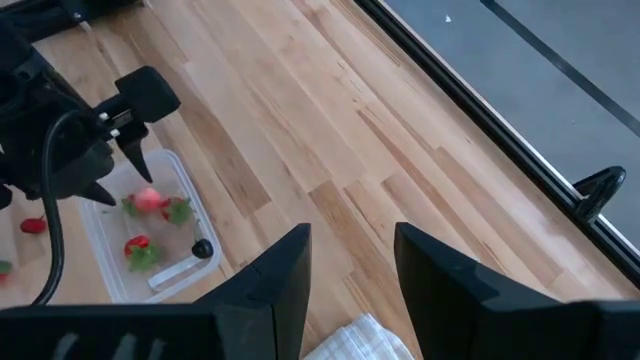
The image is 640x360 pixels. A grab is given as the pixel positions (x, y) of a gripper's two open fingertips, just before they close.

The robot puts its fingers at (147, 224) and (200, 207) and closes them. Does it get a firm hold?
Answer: No

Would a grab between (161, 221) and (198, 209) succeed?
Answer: No

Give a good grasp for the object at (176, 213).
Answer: [[172, 194], [184, 234]]

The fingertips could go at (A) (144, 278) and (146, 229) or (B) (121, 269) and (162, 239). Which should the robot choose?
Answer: A

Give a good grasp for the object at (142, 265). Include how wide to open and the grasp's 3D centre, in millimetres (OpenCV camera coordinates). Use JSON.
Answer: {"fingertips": [[141, 225], [147, 281]], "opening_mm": 72, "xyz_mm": [-227, 89, 403]}

